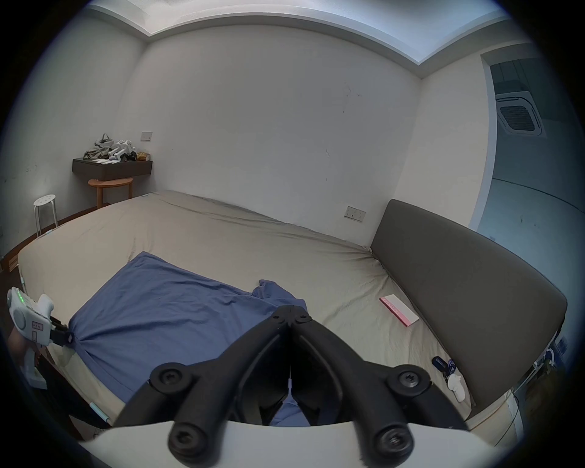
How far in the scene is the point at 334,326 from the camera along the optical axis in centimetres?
53.9

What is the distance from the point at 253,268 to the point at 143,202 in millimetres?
1004

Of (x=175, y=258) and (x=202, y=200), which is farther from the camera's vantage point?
(x=202, y=200)

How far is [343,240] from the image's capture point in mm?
1488

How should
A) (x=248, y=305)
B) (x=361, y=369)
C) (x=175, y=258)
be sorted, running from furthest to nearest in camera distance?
(x=175, y=258)
(x=248, y=305)
(x=361, y=369)

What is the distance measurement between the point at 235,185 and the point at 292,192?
477 millimetres

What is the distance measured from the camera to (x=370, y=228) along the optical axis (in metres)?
1.461

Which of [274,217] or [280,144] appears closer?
[280,144]

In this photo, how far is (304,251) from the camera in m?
1.031

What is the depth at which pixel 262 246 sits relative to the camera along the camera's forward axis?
3.079 ft

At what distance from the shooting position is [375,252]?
1.356m

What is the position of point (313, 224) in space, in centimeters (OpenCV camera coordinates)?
(17.8, -8.4, 145.9)

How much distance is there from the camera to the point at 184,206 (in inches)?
43.51

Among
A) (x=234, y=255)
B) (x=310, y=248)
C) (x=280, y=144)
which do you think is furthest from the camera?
(x=280, y=144)

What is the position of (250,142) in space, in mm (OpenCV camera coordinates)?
(-337, -737, 1234)

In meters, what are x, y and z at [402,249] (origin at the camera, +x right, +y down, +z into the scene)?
(0.738, 0.104, 1.016)

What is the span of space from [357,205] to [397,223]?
1.249 ft

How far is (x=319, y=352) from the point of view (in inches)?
2.54

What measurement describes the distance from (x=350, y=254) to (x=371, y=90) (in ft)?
4.646

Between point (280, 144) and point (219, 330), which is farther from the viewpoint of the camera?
point (280, 144)

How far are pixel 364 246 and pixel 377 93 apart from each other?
1.407 m

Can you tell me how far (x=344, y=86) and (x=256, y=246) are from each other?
4.706 ft

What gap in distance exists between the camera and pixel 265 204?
1409 mm
